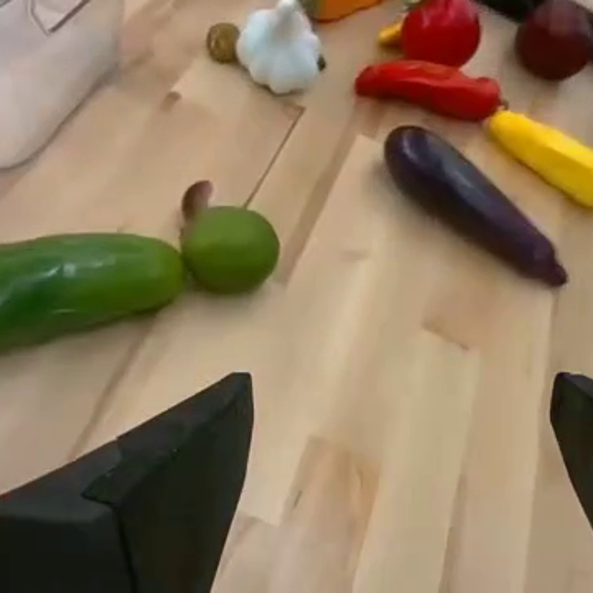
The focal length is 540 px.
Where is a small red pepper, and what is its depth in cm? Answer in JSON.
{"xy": [427, 83], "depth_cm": 42.6}
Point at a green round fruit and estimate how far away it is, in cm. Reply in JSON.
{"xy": [229, 241], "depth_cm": 28.0}
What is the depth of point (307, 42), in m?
0.39
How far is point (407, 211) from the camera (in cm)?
38.4
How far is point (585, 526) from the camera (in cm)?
30.5
